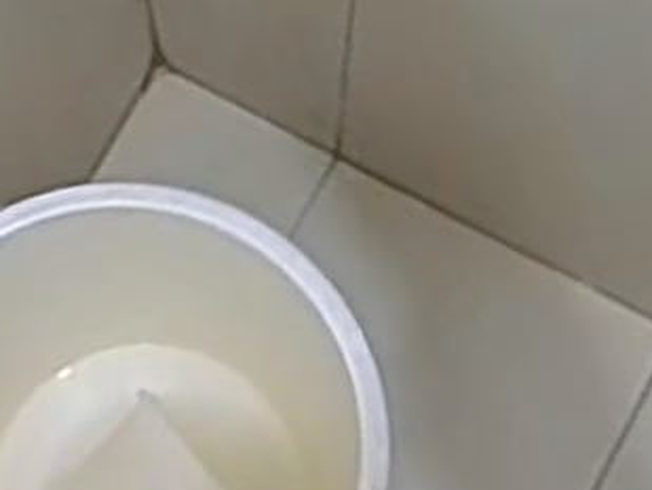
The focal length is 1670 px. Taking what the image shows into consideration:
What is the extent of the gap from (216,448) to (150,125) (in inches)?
11.25

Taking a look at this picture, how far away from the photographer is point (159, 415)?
1.24 meters

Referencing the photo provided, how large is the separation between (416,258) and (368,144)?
101 millimetres

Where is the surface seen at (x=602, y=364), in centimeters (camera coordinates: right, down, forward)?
(20.7, 9.0, 128.8)

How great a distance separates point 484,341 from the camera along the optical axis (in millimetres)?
1318

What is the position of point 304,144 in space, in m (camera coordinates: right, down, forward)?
(-0.018, -0.082, 1.378)

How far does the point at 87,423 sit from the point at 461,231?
33.1 cm

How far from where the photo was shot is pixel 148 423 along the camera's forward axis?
1.24m

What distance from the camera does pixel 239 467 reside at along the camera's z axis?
124.9 cm

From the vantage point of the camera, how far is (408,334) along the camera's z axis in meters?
1.33

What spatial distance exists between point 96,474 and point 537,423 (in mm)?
340

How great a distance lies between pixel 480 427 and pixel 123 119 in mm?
376

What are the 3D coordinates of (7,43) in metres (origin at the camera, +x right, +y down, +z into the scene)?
(-0.197, -0.125, 1.026)

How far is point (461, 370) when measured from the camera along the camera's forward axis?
132.0cm

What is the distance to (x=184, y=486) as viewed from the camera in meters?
1.23

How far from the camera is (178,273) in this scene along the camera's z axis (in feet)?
4.12

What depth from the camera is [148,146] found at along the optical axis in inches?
53.71
